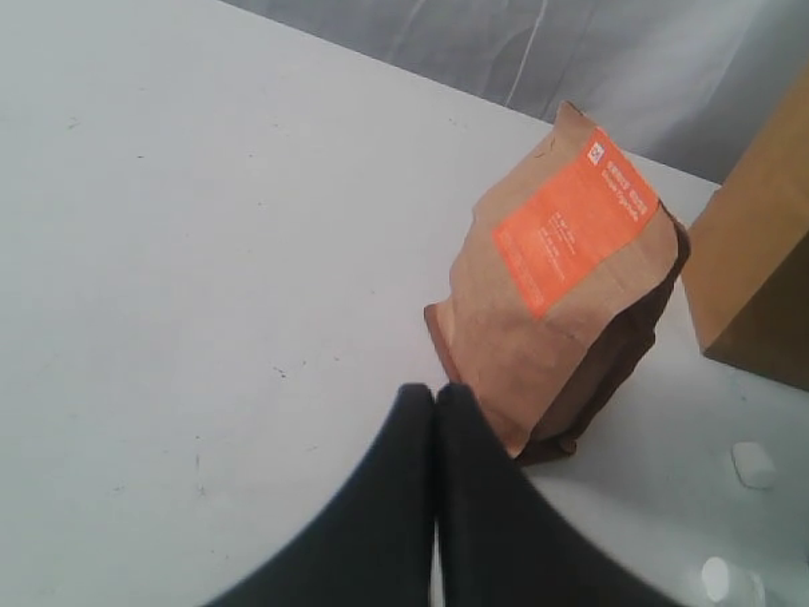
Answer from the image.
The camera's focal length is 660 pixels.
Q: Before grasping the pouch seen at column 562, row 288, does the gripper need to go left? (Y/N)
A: N
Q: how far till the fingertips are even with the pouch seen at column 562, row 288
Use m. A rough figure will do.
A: around 0.20 m
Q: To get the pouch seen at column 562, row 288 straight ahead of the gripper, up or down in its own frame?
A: down
